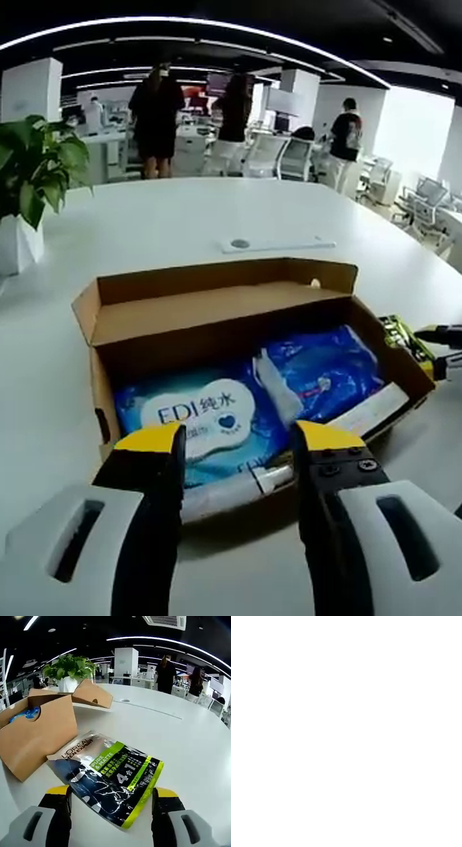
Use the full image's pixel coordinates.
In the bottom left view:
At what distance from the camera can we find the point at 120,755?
0.16m

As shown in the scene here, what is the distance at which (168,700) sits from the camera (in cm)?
55.2

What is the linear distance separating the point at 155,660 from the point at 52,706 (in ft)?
23.71

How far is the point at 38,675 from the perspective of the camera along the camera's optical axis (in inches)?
161.76

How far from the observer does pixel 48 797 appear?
0.205ft

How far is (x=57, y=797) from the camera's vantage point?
0.07 m

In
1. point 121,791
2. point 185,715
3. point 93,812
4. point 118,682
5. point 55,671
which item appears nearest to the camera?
point 93,812

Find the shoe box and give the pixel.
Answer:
[34,734]

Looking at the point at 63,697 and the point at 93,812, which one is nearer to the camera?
the point at 93,812

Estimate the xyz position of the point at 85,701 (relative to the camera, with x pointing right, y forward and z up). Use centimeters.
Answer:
(-6.6, 21.1, 6.8)

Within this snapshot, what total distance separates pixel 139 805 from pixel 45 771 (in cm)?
14.8

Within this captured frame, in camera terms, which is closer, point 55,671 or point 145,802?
point 145,802

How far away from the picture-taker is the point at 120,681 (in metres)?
3.96

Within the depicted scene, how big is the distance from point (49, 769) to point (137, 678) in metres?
3.37

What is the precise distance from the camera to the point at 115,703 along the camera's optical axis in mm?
404

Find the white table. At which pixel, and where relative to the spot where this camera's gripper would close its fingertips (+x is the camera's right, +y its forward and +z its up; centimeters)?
(194,742), offset (20.0, 8.2, 4.4)

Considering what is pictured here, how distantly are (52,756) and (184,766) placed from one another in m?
0.24

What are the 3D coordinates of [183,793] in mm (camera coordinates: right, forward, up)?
(99, 101, -85)

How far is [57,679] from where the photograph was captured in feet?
1.79
